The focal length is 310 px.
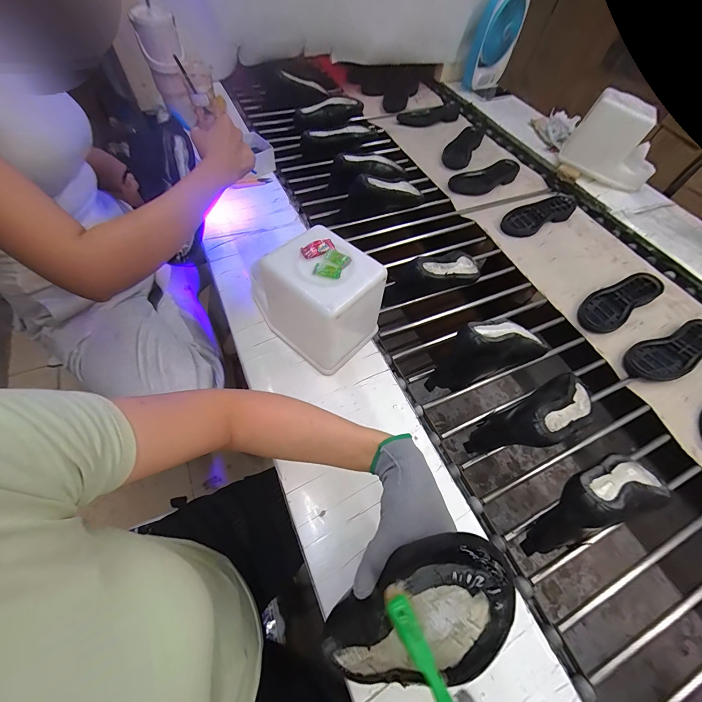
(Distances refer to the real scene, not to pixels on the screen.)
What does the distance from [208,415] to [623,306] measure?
2.890 ft

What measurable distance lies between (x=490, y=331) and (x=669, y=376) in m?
0.426

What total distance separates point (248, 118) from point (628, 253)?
4.083ft

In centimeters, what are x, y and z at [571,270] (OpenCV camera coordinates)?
(56.1, -20.6, 80.1)

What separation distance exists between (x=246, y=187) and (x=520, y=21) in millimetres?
1285

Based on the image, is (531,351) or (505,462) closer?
(531,351)

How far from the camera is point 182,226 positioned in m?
0.468

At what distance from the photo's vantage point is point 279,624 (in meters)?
0.528

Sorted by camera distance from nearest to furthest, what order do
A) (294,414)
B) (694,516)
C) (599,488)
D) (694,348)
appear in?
(294,414) → (599,488) → (694,516) → (694,348)

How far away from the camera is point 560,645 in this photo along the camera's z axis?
1.323ft

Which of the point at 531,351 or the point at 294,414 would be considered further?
the point at 531,351

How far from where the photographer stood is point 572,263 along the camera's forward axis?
816 millimetres

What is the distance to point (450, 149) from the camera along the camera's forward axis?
1.070 metres

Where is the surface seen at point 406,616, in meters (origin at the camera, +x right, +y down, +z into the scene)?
(0.035, 0.167, 0.198)

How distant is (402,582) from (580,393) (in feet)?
1.621

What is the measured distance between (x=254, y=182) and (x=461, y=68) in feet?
3.704

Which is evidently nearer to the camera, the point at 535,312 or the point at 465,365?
the point at 465,365

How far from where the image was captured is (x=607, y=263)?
2.706 ft

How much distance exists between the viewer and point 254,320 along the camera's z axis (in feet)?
1.921

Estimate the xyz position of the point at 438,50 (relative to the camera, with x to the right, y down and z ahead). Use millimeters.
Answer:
(352, -1211, 1267)

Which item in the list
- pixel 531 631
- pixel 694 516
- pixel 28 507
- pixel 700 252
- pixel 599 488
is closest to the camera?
pixel 28 507

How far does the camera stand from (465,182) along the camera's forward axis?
954mm

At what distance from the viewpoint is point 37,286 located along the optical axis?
0.575 meters
